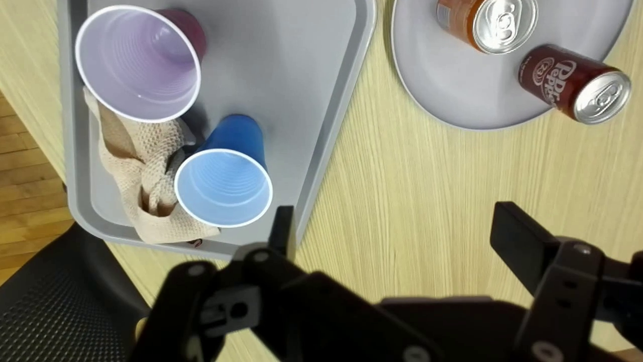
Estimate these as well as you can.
To centre the dark red can seen at (576, 83) in the frame, would a right or left pan of the camera help?
right

Which has less clearance from the photo's bottom edge, the orange can seen at (492, 24) or the blue cup seen at (222, 180)?
the blue cup

When swapping the magenta cup seen at (139, 43) and the dark red can seen at (576, 83), which object travels toward the right of the frame: the dark red can seen at (576, 83) or the magenta cup seen at (139, 43)?
the magenta cup

